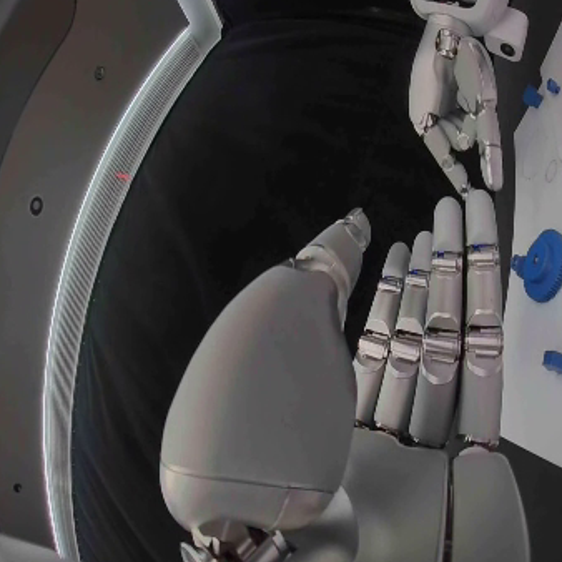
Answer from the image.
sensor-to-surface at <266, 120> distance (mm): 808
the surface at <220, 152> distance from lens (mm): 844
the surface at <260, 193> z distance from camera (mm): 715
